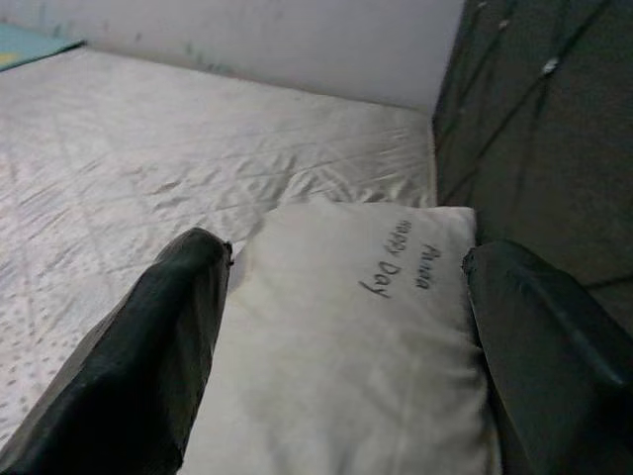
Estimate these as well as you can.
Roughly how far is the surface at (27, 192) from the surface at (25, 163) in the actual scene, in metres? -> approx. 0.113 m
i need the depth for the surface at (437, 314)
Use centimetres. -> approx. 40.5 cm
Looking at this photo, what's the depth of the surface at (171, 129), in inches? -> approx. 39.7 in
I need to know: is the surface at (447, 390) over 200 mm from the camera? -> yes
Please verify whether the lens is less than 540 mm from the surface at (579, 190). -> yes
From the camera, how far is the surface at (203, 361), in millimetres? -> approx. 84 mm
